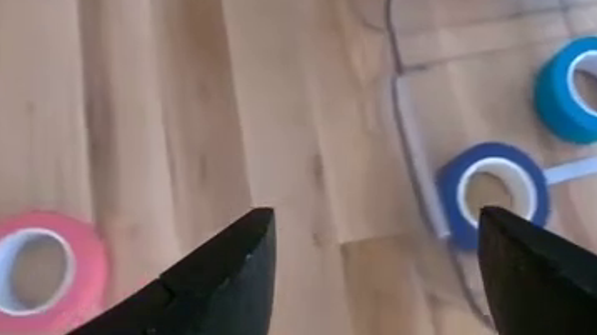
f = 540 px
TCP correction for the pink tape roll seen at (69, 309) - left: 0.142 m, down: 0.120 m
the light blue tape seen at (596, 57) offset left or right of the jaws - right: 0.152 m
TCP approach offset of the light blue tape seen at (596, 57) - 0.232 m
